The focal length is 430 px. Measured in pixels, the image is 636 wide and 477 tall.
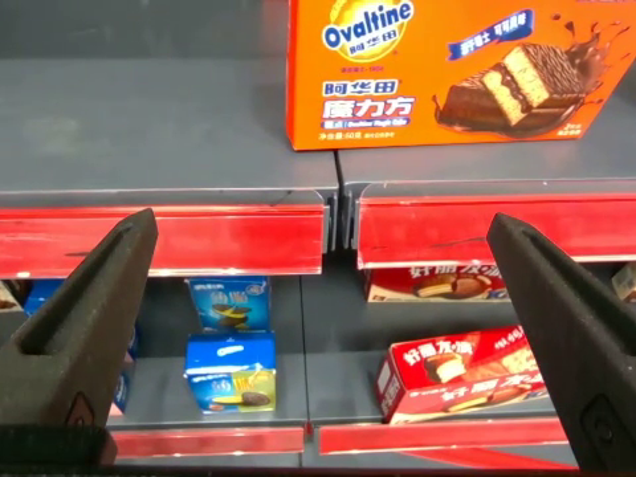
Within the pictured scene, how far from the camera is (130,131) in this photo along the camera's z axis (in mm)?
254

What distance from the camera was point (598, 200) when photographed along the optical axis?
0.239 m

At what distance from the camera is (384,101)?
0.742ft

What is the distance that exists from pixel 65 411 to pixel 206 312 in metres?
0.500

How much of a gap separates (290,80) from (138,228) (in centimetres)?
13.6

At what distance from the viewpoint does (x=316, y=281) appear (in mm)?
658

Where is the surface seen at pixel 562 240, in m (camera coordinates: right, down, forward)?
(0.137, 0.001, 0.249)

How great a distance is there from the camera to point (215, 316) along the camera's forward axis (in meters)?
0.562

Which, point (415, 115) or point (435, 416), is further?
point (435, 416)

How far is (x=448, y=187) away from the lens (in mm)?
237

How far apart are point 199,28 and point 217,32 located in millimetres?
17

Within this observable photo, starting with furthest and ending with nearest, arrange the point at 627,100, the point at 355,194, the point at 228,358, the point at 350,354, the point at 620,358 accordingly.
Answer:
the point at 350,354, the point at 228,358, the point at 627,100, the point at 355,194, the point at 620,358

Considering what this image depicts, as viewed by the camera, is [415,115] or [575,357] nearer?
[575,357]

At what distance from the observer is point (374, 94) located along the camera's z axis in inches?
8.76

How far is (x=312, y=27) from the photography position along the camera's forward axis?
7.57 inches

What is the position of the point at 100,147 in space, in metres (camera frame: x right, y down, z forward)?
(-0.127, -0.053, 0.244)

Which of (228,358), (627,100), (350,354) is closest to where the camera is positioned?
(627,100)

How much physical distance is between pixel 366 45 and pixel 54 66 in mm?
229

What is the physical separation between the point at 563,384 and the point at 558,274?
24mm

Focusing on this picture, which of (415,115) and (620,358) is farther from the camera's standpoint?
(415,115)

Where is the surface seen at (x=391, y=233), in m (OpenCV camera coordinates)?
(0.040, -0.003, 0.241)

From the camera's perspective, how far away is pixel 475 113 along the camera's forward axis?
0.240 metres

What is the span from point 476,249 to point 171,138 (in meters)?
0.187
